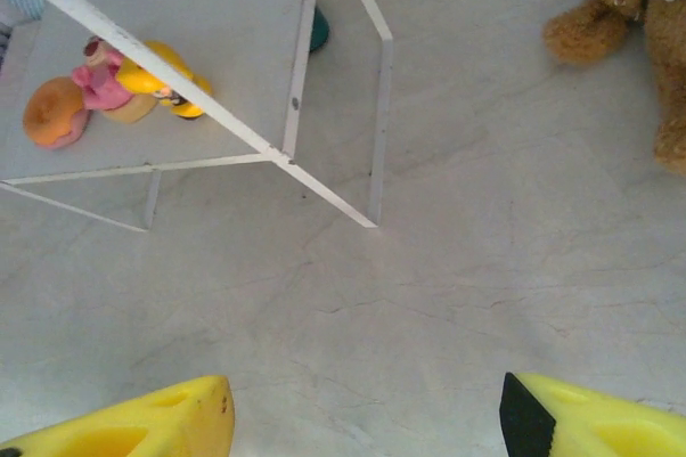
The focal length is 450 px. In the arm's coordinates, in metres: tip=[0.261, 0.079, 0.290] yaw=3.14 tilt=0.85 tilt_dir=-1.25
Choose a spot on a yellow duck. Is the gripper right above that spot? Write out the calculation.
Yellow duck: at (132, 78)
Spot straight below the gripper: (490, 384)
Offset right in the image ~ -0.164 m
Offset up in the image ~ 0.171 m
Image right, in the arm's axes = (cos(yaw), sin(yaw)) = (cos(3.14), sin(3.14)) = (-1.000, 0.002)
Image up, in the arm's axes = (-sin(yaw), cos(yaw)) = (-0.002, -1.000)
Move = offset right * image right + offset up * image up = -0.164 * (-1.000, 0.002) + 0.171 * (-0.002, -1.000) = (0.164, -0.171) m
Target = tip + move = (0.261, 0.079) + (0.164, -0.171) = (0.425, -0.092) m
Distance to move = sqrt(0.164**2 + (-0.171)**2) = 0.237 m
Lined up (within 0.02 m)? 0.237 >= 0.02, so no
